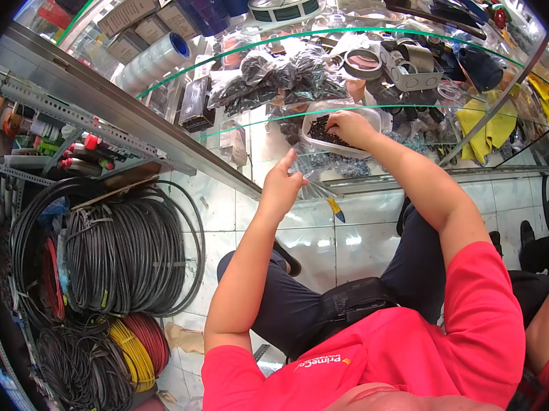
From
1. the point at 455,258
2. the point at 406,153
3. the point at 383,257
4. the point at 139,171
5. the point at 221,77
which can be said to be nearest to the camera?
the point at 455,258

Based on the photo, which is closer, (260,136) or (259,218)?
(259,218)

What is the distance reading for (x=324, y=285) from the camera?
75.9cm

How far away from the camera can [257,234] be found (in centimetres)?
30.8

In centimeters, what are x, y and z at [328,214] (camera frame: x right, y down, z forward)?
(20.4, 3.6, 79.0)

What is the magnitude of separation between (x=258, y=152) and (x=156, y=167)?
721 millimetres

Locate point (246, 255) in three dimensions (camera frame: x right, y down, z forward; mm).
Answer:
(-42, 73, 305)

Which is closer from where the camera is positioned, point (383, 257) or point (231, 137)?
point (231, 137)

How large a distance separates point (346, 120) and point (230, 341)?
455 mm

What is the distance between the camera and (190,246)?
0.948 meters

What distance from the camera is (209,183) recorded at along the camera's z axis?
97.9cm

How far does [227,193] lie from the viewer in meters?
0.950

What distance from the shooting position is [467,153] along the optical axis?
41.1cm

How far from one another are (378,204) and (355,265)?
25.2cm

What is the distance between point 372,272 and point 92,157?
1.449m

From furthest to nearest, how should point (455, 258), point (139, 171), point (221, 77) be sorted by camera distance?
point (139, 171)
point (221, 77)
point (455, 258)

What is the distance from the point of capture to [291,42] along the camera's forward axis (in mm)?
319

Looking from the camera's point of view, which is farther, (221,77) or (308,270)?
(308,270)

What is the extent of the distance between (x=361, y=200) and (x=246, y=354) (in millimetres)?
684

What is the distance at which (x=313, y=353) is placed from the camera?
292mm

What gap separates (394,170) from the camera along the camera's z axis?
1.042 ft

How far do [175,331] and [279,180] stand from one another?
104.1 cm

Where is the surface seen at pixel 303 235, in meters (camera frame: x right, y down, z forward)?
(0.110, 0.115, 0.803)
